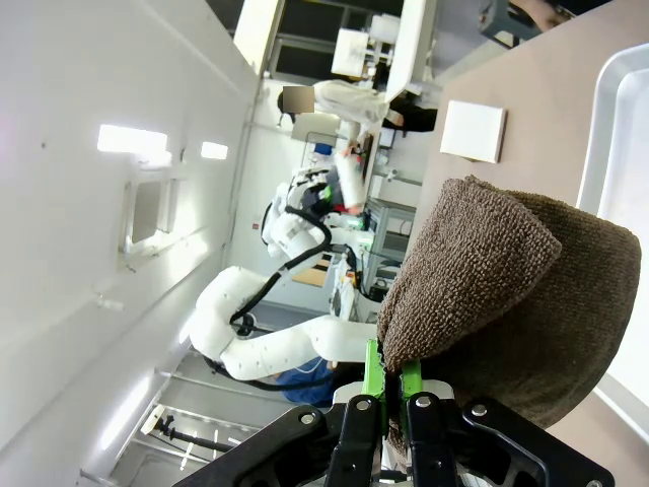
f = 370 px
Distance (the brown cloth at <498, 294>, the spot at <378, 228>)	2.2 m
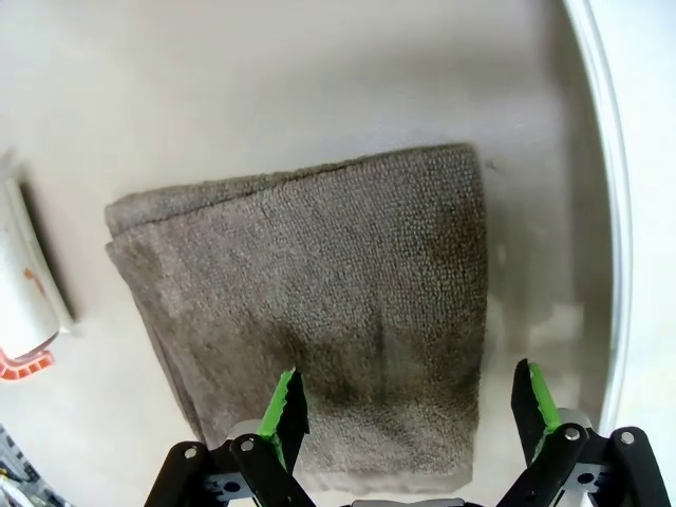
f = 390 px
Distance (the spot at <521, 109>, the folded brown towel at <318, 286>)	0.1 m
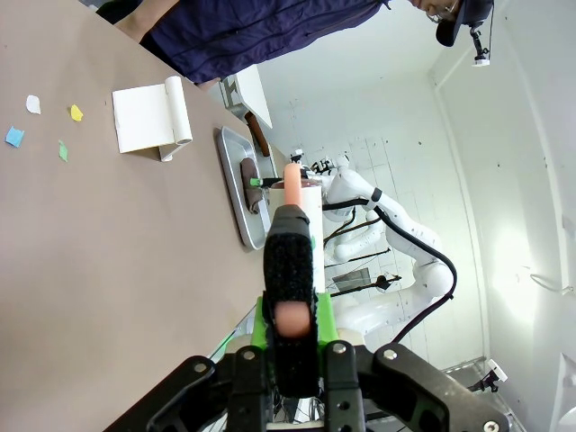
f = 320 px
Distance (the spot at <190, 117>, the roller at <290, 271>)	0.7 m
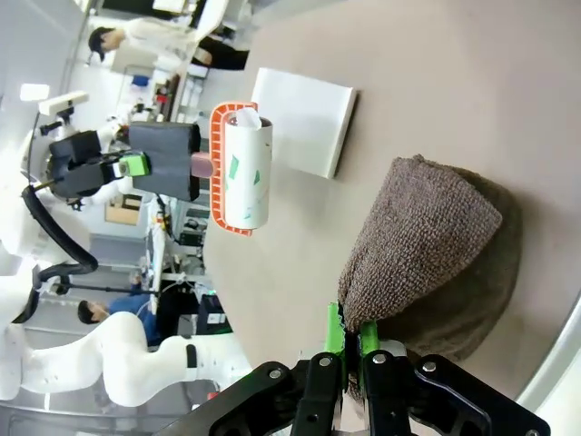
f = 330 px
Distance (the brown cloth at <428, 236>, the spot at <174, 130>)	0.3 m
